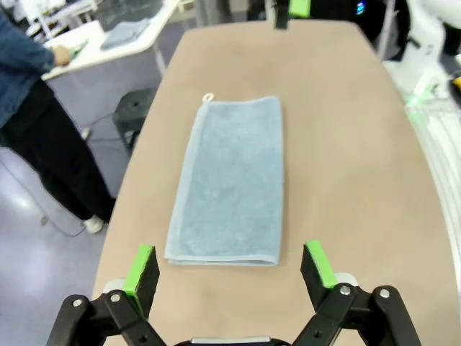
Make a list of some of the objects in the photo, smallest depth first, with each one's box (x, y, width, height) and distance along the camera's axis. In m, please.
1. light blue towel: [165, 97, 119, 169], 0.419 m
2. gray folded cloth: [101, 19, 49, 31], 0.845 m
3. white table: [42, 0, 137, 80], 0.894 m
4. black stool: [113, 87, 44, 67], 1.374 m

